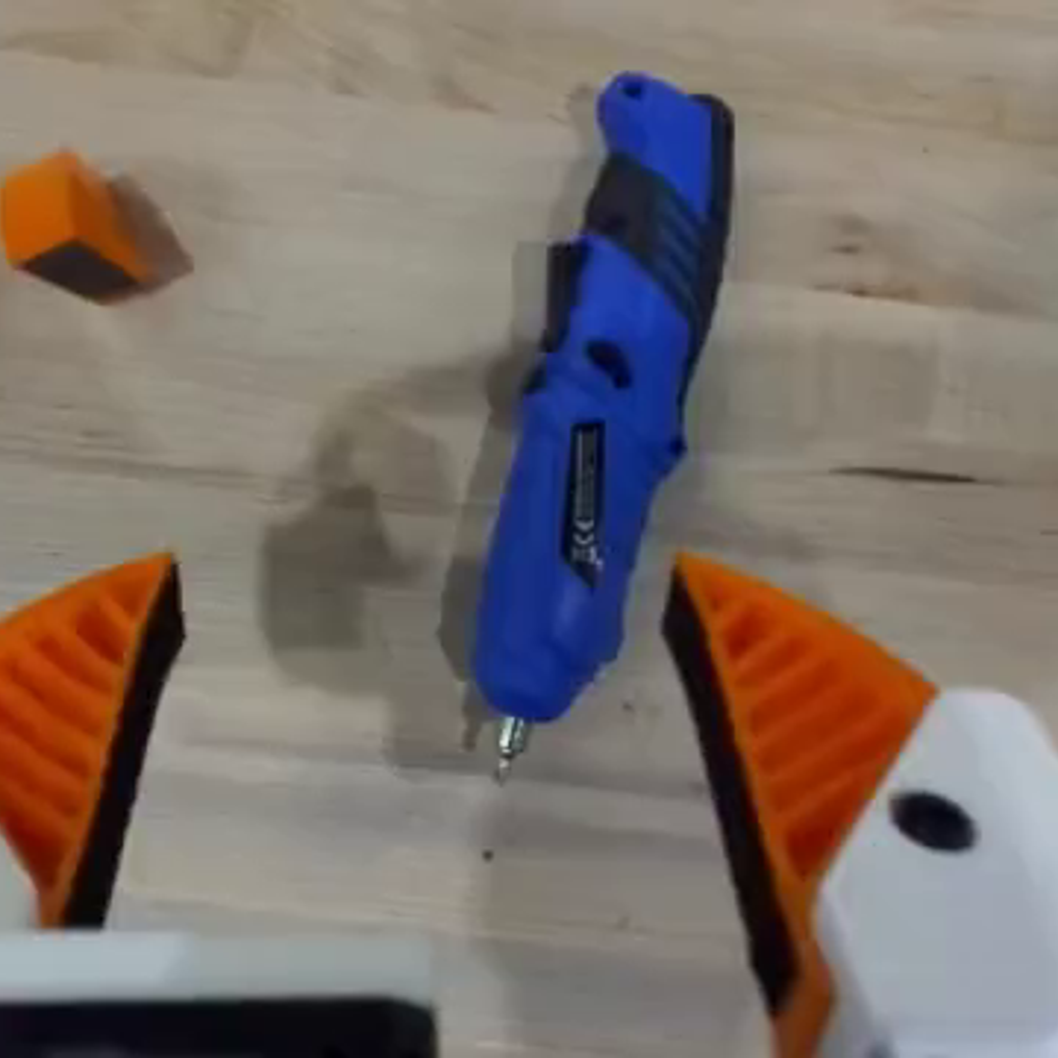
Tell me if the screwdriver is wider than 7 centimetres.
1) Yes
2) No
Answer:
2
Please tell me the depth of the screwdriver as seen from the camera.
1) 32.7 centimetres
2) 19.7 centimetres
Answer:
1
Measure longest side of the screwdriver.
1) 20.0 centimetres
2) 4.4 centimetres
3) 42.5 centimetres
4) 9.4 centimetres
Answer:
1
